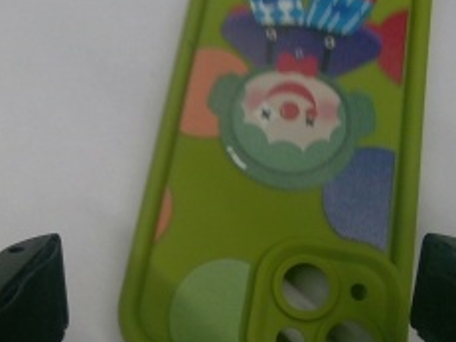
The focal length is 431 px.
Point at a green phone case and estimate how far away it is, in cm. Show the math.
Position in the image: (281, 200)
Opposite edges: (146, 182), (416, 199)
Size in pixels = √((416 − 146)² + (199 − 182)²) = 271 px
Real size ≈ 8.0 cm
Distance from the camera = focal length × real size / size in pixels = 431 × 8.0 / 271 = 12.7 cm
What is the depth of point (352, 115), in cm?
13.1
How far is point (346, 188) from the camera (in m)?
0.125
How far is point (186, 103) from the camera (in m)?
0.136
